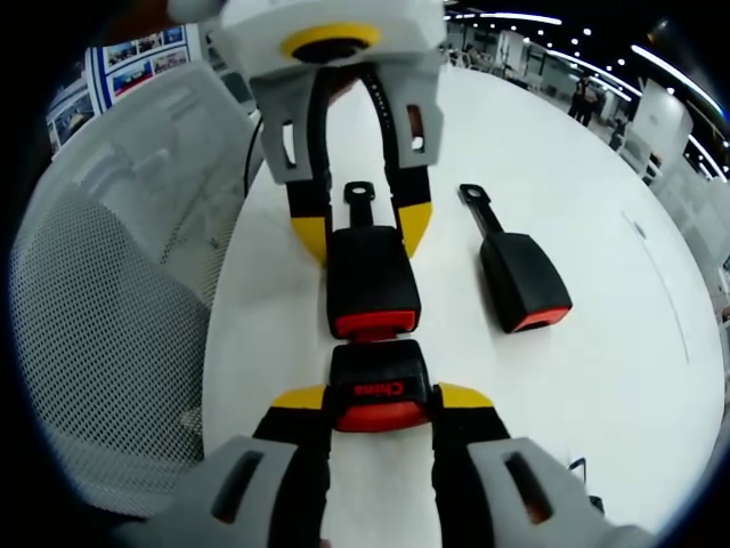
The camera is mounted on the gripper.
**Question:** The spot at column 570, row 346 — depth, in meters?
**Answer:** about 0.131 m

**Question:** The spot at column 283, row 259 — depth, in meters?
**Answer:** about 0.173 m

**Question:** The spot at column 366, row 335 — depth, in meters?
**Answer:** about 0.127 m

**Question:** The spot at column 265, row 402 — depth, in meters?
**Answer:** about 0.117 m

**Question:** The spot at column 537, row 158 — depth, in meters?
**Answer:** about 0.292 m

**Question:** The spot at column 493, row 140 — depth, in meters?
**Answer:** about 0.308 m

